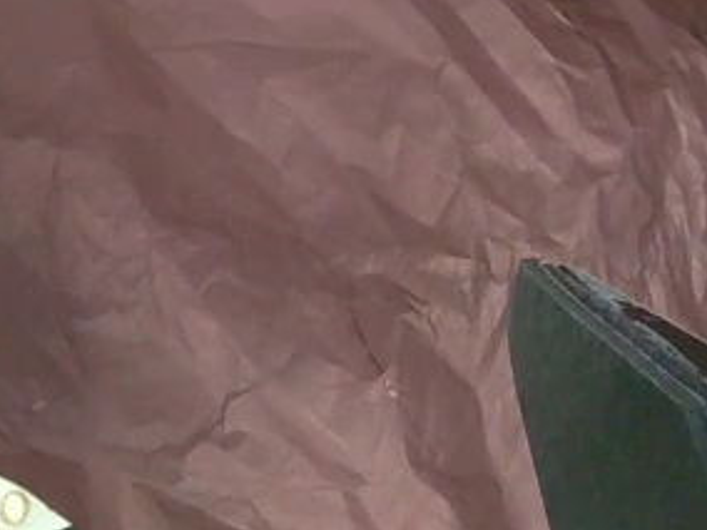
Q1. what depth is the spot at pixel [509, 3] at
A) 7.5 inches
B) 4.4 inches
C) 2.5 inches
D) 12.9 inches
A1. D) 12.9 inches

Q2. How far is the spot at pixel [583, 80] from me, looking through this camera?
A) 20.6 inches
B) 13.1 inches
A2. B) 13.1 inches

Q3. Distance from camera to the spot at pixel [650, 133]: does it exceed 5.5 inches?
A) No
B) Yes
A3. B) Yes

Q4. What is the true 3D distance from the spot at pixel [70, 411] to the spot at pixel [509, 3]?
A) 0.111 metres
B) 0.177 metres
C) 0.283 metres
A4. B) 0.177 metres

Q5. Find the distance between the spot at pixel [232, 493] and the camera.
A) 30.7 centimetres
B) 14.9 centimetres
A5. A) 30.7 centimetres

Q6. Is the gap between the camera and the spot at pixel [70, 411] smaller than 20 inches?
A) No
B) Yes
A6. B) Yes

